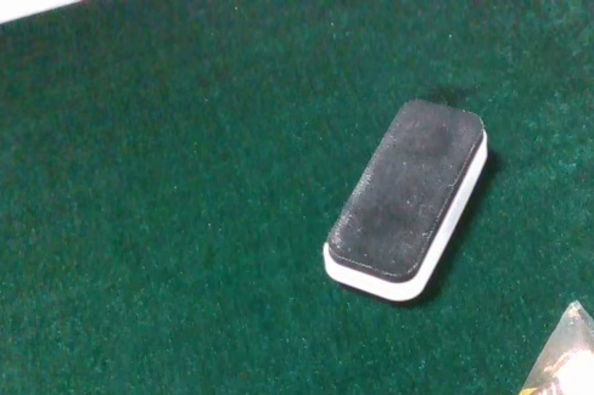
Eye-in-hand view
Let's figure out how wide the eraser at column 386, row 242 is. Answer in a sentence. -> The real width of the eraser at column 386, row 242 is roughly 61 mm.
